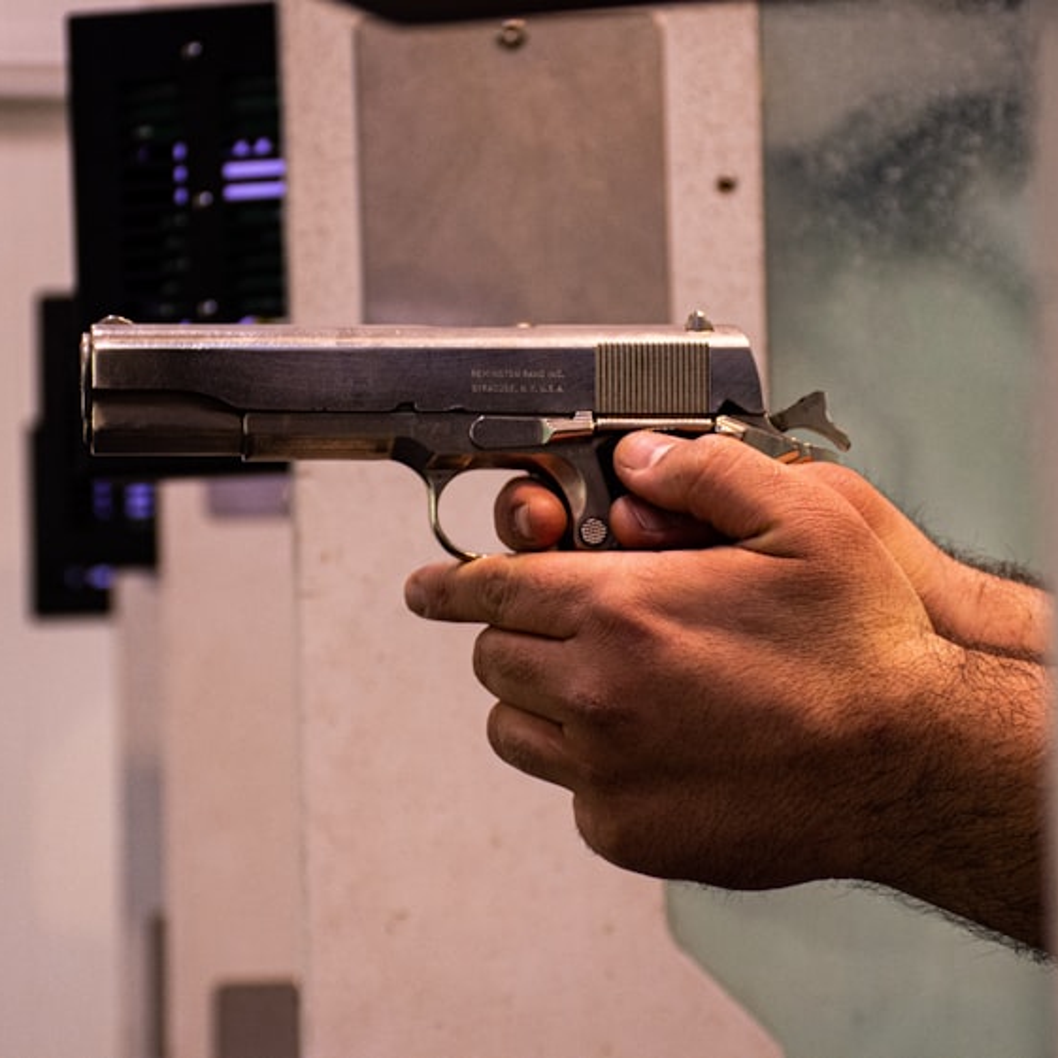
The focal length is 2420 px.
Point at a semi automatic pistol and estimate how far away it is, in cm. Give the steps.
Position in the image: (432, 398)
Opposite edges: (82, 387), (845, 438)
Size in the image = √((845 - 82)² + (438 - 387)²) = 765 px
Real size ≈ 21.2 cm
Distance from the camera = focal length × real size / size in the image = 2420 × 21.2 / 765 = 67.1 cm
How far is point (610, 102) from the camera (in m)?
0.82
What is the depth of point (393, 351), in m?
0.67
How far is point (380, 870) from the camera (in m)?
0.81
